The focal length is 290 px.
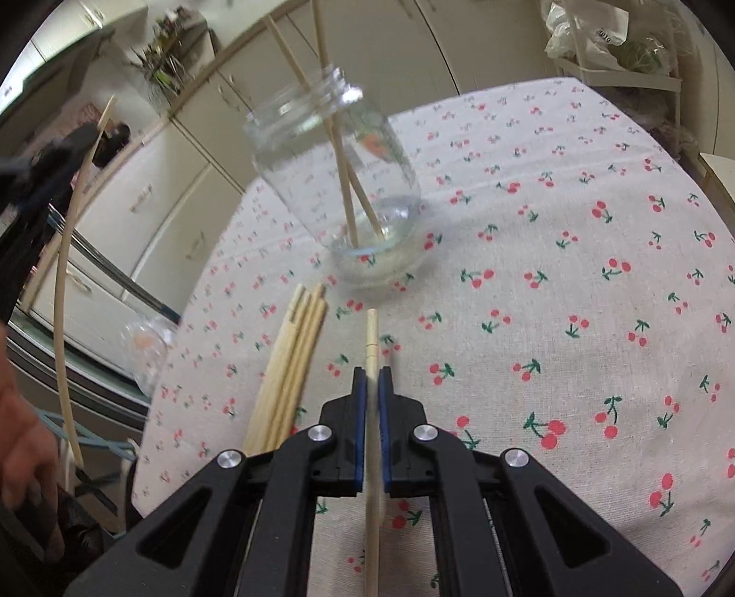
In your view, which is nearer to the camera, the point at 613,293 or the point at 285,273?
the point at 613,293

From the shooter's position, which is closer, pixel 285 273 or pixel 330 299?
pixel 330 299

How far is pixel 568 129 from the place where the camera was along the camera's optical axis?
0.562 feet

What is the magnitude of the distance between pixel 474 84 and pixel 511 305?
92.6cm

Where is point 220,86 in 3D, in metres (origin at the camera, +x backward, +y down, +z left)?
(-0.805, -0.841, 0.584)

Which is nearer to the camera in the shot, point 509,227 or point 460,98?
point 509,227

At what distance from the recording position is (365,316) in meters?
0.172

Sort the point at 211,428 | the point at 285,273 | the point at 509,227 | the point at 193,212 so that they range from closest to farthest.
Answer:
the point at 509,227 < the point at 211,428 < the point at 285,273 < the point at 193,212

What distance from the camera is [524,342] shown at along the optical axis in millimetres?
117

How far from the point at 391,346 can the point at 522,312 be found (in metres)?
0.070

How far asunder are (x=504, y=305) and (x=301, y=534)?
0.129m

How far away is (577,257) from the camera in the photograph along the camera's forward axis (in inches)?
4.85

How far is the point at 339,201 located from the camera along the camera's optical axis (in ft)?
0.542

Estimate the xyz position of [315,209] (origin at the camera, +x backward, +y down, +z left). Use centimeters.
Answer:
(-17.2, -5.5, 3.2)

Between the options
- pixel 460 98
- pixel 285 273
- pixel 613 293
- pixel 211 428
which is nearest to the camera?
pixel 613 293

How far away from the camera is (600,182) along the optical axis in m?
0.134

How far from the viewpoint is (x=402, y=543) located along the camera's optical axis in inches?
3.56

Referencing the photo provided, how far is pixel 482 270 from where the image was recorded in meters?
0.150

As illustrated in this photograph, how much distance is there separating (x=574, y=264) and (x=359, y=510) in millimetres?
161

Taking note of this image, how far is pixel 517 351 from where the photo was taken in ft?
0.383

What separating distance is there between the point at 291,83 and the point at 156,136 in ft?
2.187

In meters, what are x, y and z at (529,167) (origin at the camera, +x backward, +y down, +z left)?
(-0.172, -0.097, -0.118)

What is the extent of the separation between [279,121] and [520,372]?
167 mm
